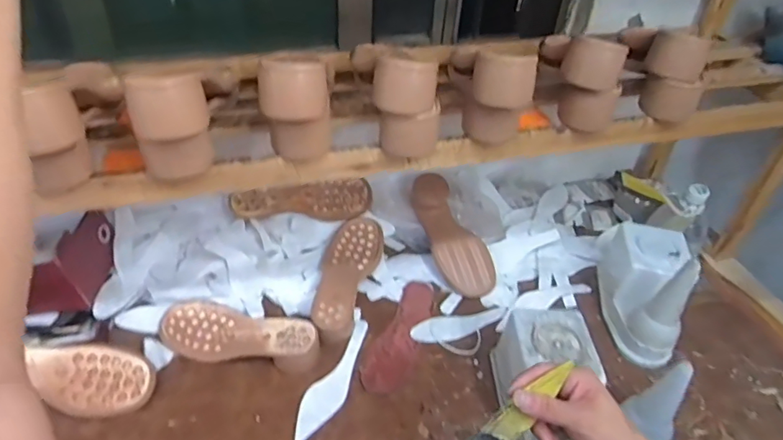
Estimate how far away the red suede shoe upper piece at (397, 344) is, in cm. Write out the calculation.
Endpoints: (432, 286), (367, 391)
True size ≈ 18.9 cm
Apparent size = sqrt((432 - 367)^2 + (391 - 286)^2) = 123 px
Focal length ≈ 500 px
Distance from the camera = focal length * true size / apparent size = 500 * 18.9 / 123 = 76.8 cm
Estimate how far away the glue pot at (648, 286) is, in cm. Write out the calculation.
Endpoints: (648, 225), (648, 368)
True size ≈ 21.8 cm
Apparent size = 368 - 225 = 143 px
Distance from the camera = focal length * true size / apparent size = 500 * 21.8 / 143 = 76.2 cm
